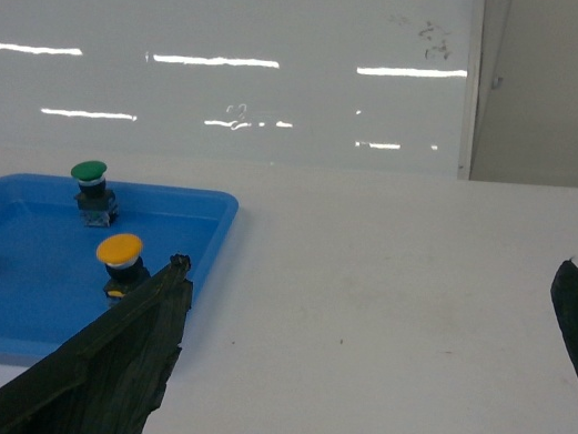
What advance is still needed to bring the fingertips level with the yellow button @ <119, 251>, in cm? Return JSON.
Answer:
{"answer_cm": 23}
